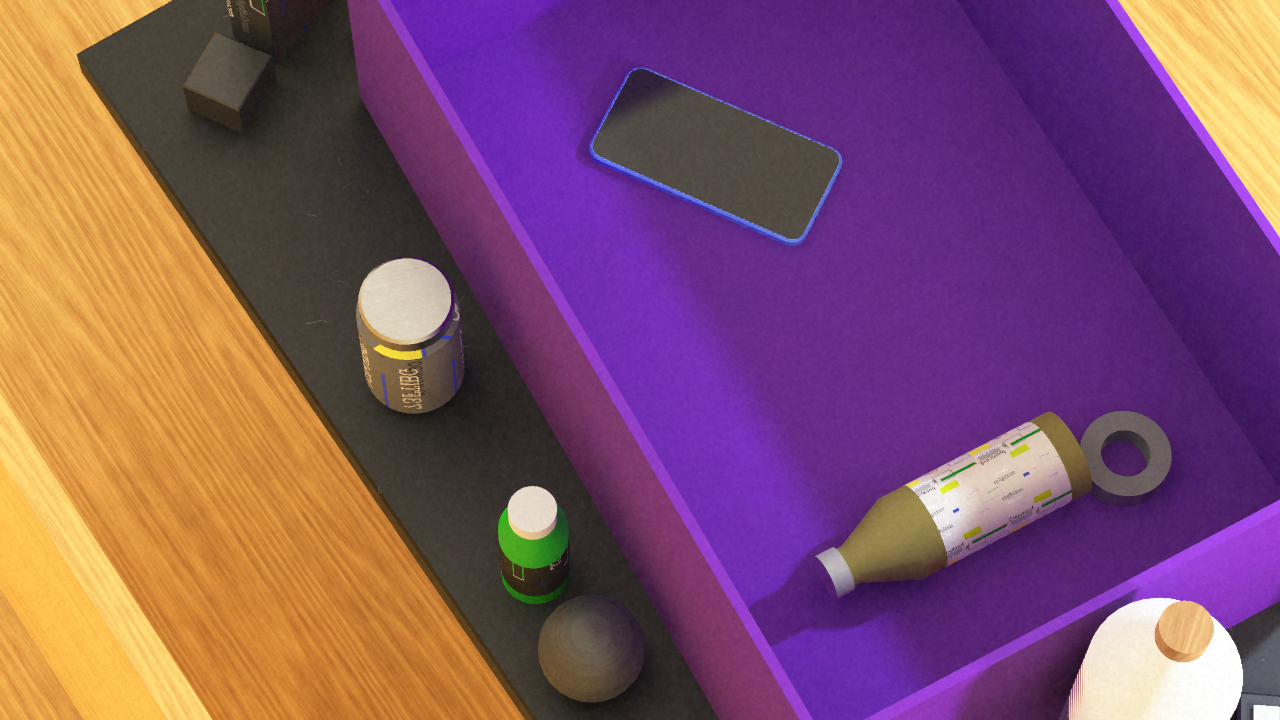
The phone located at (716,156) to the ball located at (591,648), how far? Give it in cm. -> 38
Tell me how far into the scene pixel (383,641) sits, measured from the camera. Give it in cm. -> 283
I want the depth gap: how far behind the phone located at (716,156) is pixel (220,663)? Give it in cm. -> 54
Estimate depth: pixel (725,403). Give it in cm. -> 222
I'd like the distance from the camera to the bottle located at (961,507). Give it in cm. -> 213
